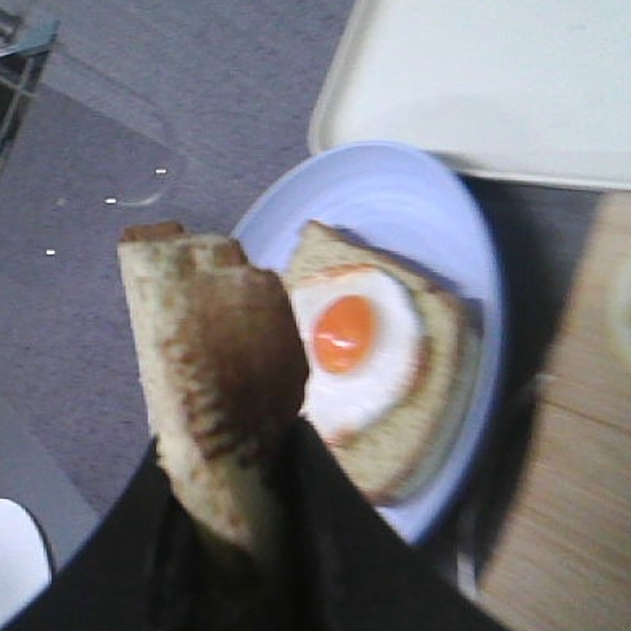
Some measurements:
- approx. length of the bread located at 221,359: 4.3 cm
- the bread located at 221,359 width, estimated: 2.0 cm
